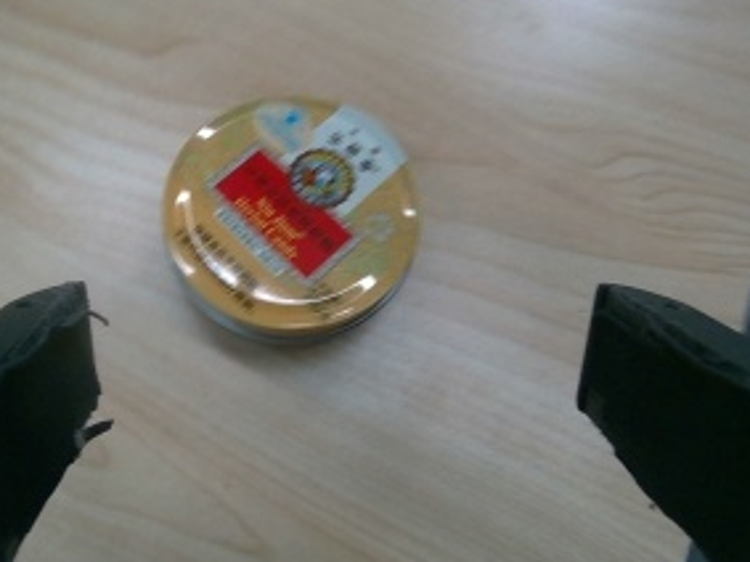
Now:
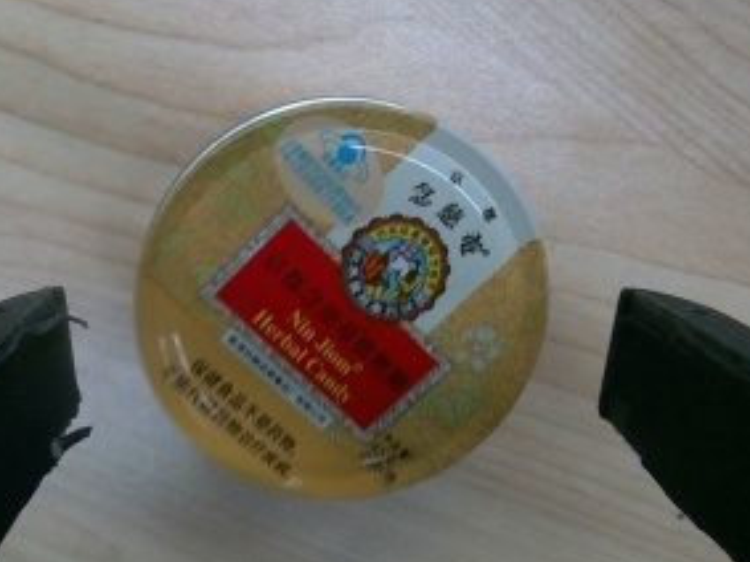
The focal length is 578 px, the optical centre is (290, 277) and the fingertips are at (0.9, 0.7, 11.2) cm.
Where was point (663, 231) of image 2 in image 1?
[513, 217]
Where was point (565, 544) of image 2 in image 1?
[505, 475]
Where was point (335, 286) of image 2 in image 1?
[285, 186]
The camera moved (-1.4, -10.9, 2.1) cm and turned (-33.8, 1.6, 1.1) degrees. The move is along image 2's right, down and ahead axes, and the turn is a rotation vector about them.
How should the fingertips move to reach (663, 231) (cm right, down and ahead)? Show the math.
Same point in image 1: (513, 217)
Lens distortion: small
With the camera's turn undone = (513, 217) rotated by (33.8, -1.6, -1.1) degrees = (551, -206)
Disparity in y = -206 − 231 = -437 px
Pixels from centre = -206 − 277 = -483 px
Depth = (focal length × move down − pixels from centre × move ahead) ÷ disparity = (578 × (-10.9) − (-483) × 2.1) ÷ (-437) = (-6300.2 − (-1014.3)) ÷ (-437) = -5285.9 ÷ (-437) = 12.1 cm
Right of the camera = (x − centre x) × depth ÷ focal length = (663 − 290) × 12.1 ÷ 578 = 7.8 cm
Down from the camera = (y − centre y) × depth ÷ focal length = (231 − 277) × 12.1 ÷ 578 = -1.0 cm
Offset = (right, down, depth) − fingertips = (7.8, -1.0, 12.1) − (0.9, 0.7, 11.2) = (6.9, -1.7, 0.9) cm
Is that point where the fingertips would close? no
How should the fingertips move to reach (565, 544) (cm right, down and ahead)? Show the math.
Same point in image 1: (505, 475)
Lens distortion: small
With the camera's turn undone = (505, 475) rotated by (33.8, -1.6, -1.1) degrees = (483, 119)
Disparity in y = 119 − 544 = -425 px
Pixels from centre = 119 − 277 = -158 px
Depth = (focal length × move down − pixels from centre × move ahead) ÷ disparity = (578 × (-10.9) − (-158) × 2.1) ÷ (-425) = (-6300.2 − (-331.8)) ÷ (-425) = -5968.4 ÷ (-425) = 14.0 cm
Right of the camera = (x − centre x) × depth ÷ focal length = (565 − 290) × 14.0 ÷ 578 = 6.7 cm
Down from the camera = (y − centre y) × depth ÷ focal length = (544 − 277) × 14.0 ÷ 578 = 6.5 cm
Offset = (right, down, depth) − fingertips = (6.7, 6.5, 14.0) − (0.9, 0.7, 11.2) = (5.8, 5.8, 2.8) cm
Is that point where the fingertips would close? no
